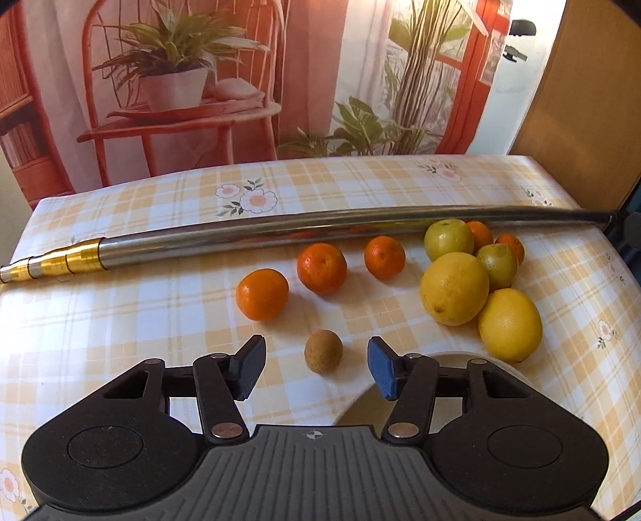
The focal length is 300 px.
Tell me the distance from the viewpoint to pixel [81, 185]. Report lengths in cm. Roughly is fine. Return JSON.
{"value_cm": 55}
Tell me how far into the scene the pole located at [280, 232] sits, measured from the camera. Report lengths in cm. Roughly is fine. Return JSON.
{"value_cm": 25}
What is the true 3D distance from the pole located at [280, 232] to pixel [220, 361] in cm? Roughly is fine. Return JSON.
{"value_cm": 16}
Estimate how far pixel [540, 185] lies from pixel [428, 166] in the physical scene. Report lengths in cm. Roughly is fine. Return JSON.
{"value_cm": 25}
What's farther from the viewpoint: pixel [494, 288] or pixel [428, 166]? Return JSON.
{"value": "pixel [428, 166]"}
